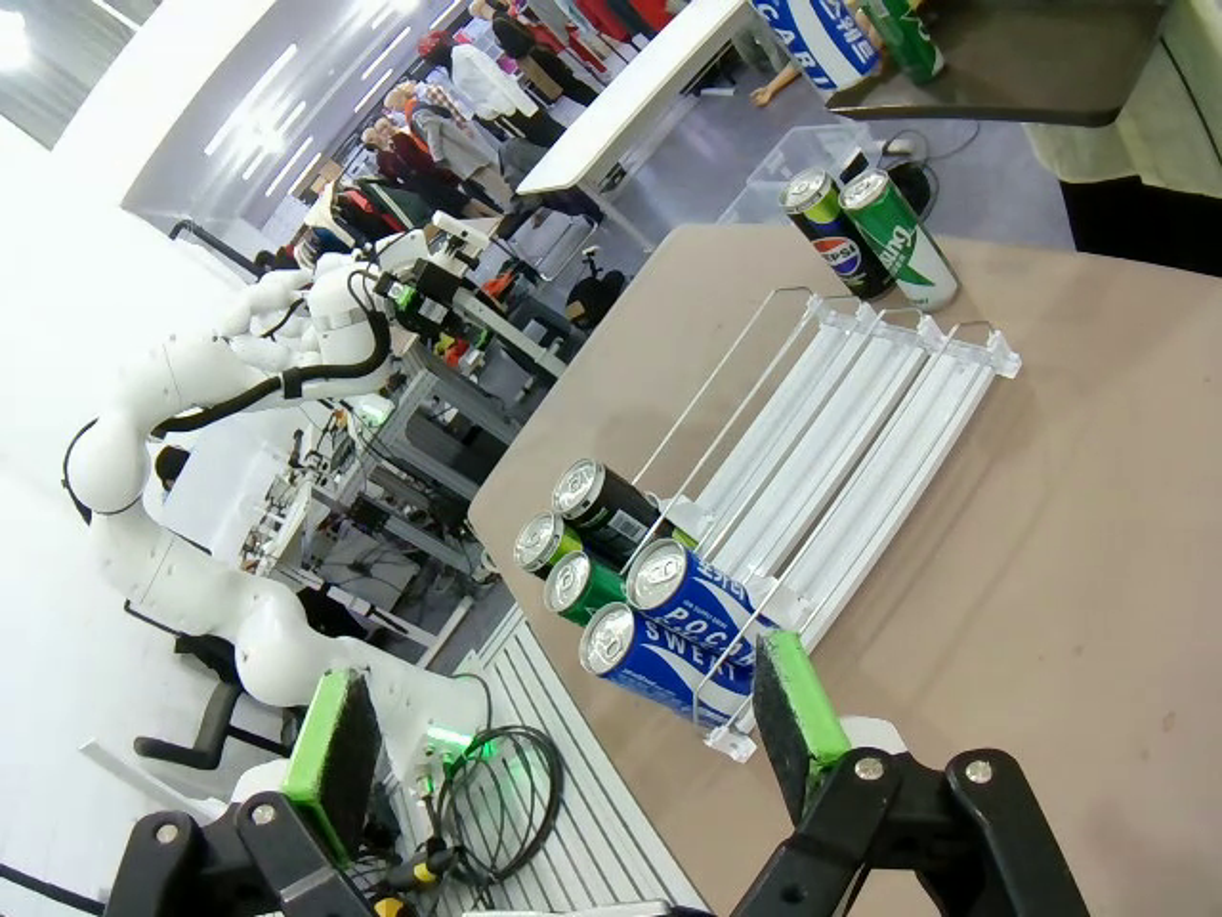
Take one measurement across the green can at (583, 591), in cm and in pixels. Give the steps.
True size ≈ 4.9 cm
Edges: (567, 619), (601, 564)
Size in pixels = sqrt((601 - 567)^2 + (619 - 564)^2) = 65 px
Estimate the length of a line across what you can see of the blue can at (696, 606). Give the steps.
True size ≈ 5.1 cm
Edges: (679, 635), (719, 570)
Size in pixels = sqrt((719 - 679)^2 + (635 - 570)^2) = 76 px
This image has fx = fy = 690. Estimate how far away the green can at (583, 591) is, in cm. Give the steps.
Distance from the camera = focal length * true size / size in pixels = 690 * 4.9 / 65 = 52.0 cm
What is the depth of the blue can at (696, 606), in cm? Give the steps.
Distance from the camera = focal length * true size / size in pixels = 690 * 5.1 / 76 = 46.3 cm
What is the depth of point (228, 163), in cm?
411.3
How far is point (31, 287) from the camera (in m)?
2.73
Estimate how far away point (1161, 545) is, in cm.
32.8
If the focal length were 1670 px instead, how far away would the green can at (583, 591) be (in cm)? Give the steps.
Distance from the camera = focal length * true size / size in pixels = 1670 * 4.9 / 65 = 125.9 cm
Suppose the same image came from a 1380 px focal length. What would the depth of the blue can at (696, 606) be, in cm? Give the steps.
Distance from the camera = focal length * true size / size in pixels = 1380 * 5.1 / 76 = 92.6 cm
